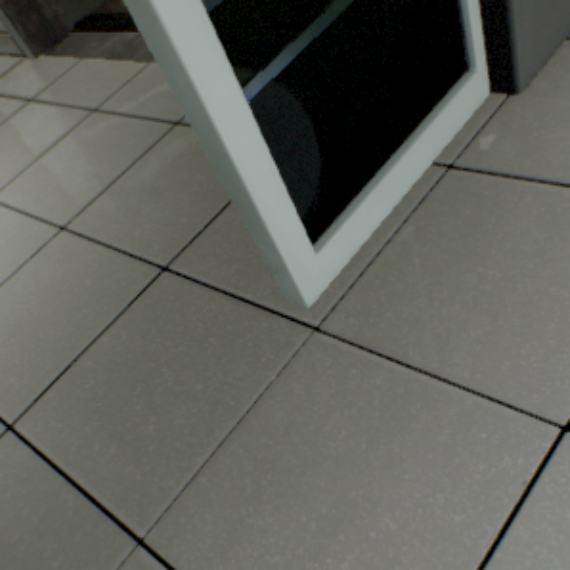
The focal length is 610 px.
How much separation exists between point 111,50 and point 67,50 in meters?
0.35

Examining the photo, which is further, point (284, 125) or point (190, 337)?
point (190, 337)

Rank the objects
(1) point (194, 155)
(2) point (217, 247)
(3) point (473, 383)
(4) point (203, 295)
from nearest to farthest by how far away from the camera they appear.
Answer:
(3) point (473, 383)
(4) point (203, 295)
(2) point (217, 247)
(1) point (194, 155)

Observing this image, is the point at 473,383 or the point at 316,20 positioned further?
the point at 316,20

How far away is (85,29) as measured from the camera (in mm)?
3119

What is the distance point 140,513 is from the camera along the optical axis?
1.04m

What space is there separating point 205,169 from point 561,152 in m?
0.94

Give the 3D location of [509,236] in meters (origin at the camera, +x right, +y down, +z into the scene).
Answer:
(0.43, -0.09, 1.17)

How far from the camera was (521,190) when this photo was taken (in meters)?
1.25

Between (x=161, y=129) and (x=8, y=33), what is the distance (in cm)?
156

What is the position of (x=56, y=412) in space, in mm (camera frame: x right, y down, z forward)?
(-485, 279, 1305)

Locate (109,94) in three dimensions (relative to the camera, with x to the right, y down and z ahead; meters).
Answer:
(-0.64, -0.68, 2.44)

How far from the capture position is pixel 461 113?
1459 millimetres

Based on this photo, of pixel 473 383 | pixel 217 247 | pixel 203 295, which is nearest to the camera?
pixel 473 383

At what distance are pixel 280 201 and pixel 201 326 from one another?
0.36m

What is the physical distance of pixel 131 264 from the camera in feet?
5.22

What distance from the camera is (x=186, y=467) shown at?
107 cm

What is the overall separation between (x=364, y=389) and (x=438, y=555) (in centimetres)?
32

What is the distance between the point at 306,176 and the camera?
1184 mm

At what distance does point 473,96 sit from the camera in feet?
4.84

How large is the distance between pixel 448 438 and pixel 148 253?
96cm

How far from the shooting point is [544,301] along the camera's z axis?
1034mm
